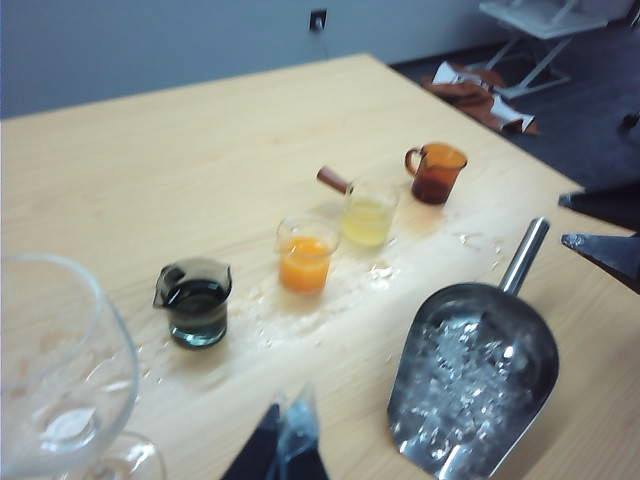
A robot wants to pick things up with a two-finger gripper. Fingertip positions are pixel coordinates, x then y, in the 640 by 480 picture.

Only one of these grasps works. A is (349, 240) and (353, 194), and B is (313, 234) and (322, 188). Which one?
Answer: A

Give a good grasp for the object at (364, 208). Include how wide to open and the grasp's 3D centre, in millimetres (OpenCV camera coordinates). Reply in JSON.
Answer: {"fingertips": [[330, 215], [401, 229]], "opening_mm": 85, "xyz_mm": [44, -22, 533]}

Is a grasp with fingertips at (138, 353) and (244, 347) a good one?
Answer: No

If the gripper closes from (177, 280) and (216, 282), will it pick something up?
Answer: No

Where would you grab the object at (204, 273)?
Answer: [[147, 304], [244, 302]]

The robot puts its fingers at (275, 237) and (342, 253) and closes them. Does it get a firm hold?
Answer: Yes

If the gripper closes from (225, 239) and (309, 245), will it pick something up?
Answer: No

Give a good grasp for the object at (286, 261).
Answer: [[271, 236], [346, 253]]

